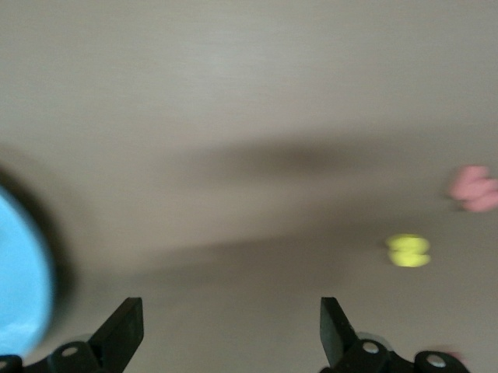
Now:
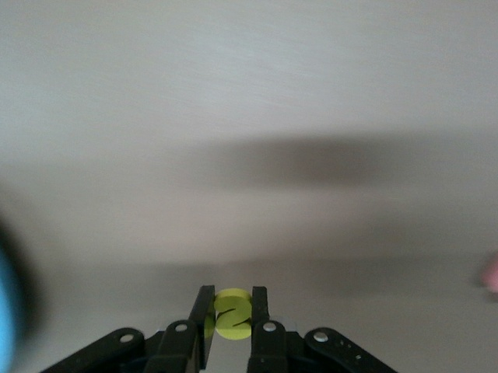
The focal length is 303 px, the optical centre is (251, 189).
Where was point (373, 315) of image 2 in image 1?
[374, 236]
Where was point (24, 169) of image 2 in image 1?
[59, 142]
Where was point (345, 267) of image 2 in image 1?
[348, 196]
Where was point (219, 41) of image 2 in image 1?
[228, 12]
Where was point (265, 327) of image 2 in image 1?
on the gripper
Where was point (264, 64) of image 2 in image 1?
[268, 29]
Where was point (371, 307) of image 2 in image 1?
[372, 228]
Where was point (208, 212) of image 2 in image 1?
[229, 162]
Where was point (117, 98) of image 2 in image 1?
[142, 68]
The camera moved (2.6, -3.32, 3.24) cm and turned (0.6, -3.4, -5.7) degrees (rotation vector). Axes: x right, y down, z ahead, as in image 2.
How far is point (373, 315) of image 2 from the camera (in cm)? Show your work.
In image 1: (374, 236)
Lens distortion: small
Without the rotation = (374, 236) rotated by (-0.6, 3.4, 5.7) degrees = (390, 254)
Shift in y = 254 − 315 = -61 px
Pixels from centre = 254 − 189 = 65 px
Depth = (focal length × move down − pixels from centre × move ahead) ÷ shift = (303 × (-3.32) − 65 × 3.24) ÷ (-61) = (-1005.96 − 210.6) ÷ (-61) = -1216.56 ÷ (-61) = 19.9 cm
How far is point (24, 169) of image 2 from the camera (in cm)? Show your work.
In image 1: (59, 142)
Lens distortion: small
Without the rotation = (59, 142) rotated by (-0.6, 3.4, 5.7) degrees = (89, 130)
Shift in x = 89 − 24 = 65 px
Pixels from centre = 89 − 251 = -162 px
Depth = (focal length × move right − pixels from centre × move ahead) ÷ shift = (303 × 2.6 − (-162) × 3.24) ÷ 65 = (787.8 − (-524.88)) ÷ 65 = 1312.68 ÷ 65 = 20.2 cm
